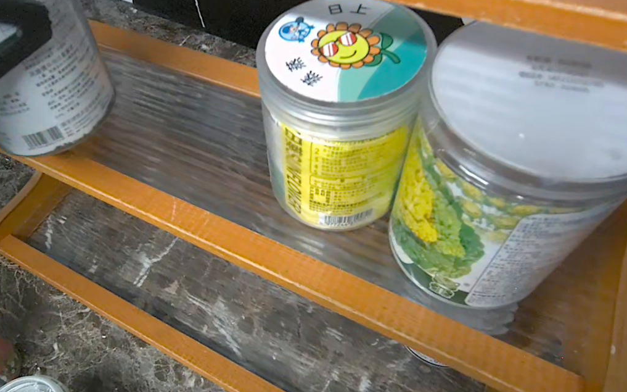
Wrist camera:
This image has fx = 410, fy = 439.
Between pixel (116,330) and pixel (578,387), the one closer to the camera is pixel (578,387).
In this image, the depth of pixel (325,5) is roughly 0.22m.
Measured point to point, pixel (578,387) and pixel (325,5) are 0.21m apart.
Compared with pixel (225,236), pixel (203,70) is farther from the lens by 0.09m.
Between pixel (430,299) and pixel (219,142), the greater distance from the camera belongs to pixel (219,142).
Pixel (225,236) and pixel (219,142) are 0.08m apart.
